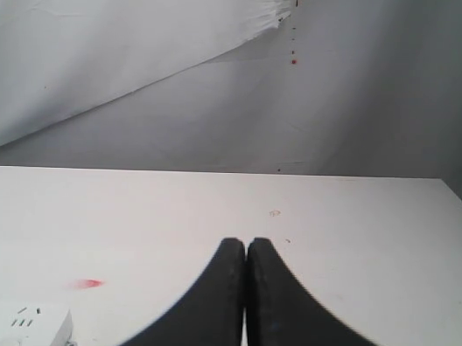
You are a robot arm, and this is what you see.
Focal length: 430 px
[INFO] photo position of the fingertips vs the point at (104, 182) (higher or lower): Lower.
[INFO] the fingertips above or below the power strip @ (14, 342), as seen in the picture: Above.
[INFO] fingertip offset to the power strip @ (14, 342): 17 centimetres to the left; 17 centimetres down; 17 centimetres forward.
